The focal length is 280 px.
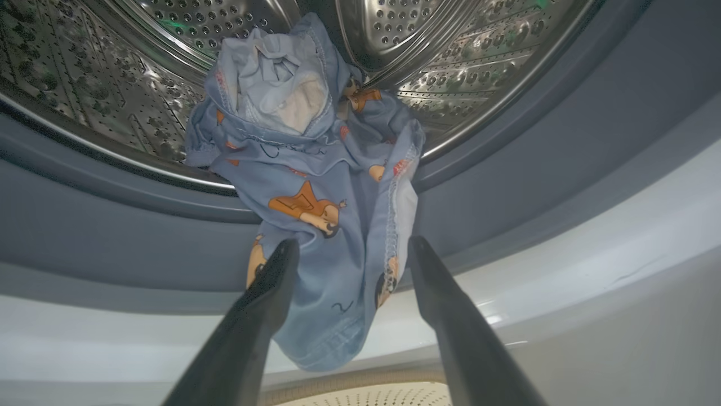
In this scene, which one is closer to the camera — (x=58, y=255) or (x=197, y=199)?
(x=58, y=255)

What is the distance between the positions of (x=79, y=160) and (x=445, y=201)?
195 mm

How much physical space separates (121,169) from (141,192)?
16 mm

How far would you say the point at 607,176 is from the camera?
0.345 ft

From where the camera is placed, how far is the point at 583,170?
4.49 inches

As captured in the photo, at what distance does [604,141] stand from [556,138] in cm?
2.2

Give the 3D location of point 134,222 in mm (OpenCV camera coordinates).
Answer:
(-114, 13, 134)

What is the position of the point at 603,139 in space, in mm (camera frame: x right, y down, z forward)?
(102, -24, 110)

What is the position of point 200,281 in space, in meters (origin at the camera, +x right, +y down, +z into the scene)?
(-0.081, 0.044, 0.136)

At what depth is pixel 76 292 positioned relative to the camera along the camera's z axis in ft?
0.33

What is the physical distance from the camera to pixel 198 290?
13.4cm

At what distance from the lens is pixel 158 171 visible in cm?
15.8

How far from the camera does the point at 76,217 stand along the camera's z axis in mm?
114

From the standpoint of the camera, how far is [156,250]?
132 millimetres

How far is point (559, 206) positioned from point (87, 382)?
0.27 m

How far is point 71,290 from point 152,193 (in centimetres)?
6.2

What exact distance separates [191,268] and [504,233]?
0.16m

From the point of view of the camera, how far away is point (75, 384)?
0.459 ft

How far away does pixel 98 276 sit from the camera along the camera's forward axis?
0.355 ft

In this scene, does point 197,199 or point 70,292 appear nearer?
point 70,292
